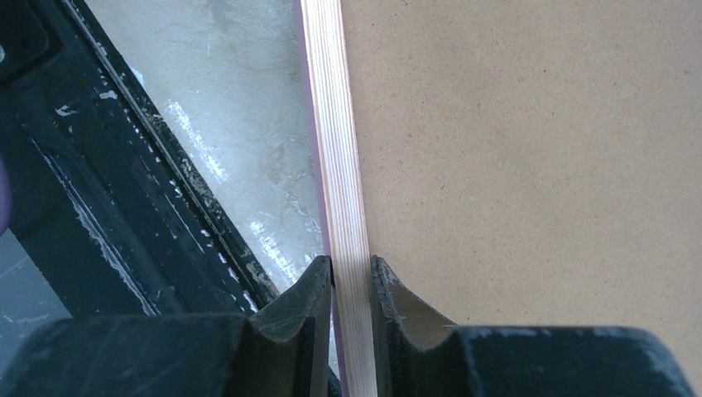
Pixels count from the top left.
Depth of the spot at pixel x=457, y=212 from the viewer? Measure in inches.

~8.9 inches

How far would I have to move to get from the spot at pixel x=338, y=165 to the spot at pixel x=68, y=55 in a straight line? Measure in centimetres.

~21.8 centimetres

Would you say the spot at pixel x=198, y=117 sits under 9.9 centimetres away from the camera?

No

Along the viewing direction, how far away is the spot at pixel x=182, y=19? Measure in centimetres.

~22.6 centimetres

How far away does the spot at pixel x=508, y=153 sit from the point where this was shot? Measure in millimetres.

~226 millimetres

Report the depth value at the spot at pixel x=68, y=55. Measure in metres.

~0.230 metres

